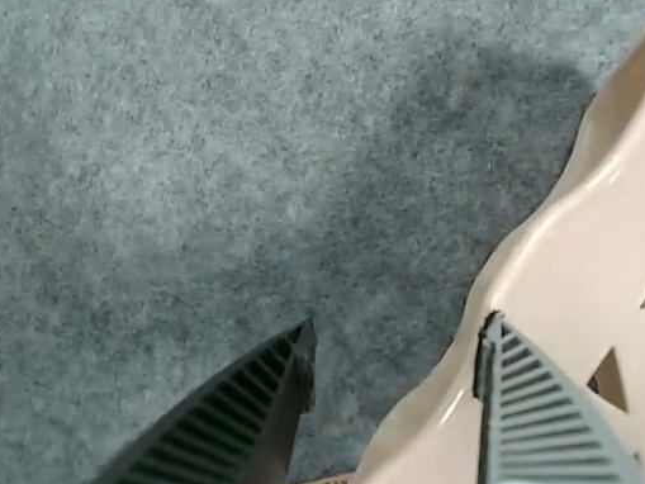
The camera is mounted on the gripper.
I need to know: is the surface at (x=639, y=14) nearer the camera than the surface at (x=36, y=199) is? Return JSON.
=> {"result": true}
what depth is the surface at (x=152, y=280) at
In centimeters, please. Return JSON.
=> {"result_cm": 19.3}
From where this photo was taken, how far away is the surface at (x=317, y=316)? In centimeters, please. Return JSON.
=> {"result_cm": 18.3}
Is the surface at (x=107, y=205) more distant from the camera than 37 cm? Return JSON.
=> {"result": false}
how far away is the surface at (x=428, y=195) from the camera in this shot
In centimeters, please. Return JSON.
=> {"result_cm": 17.6}
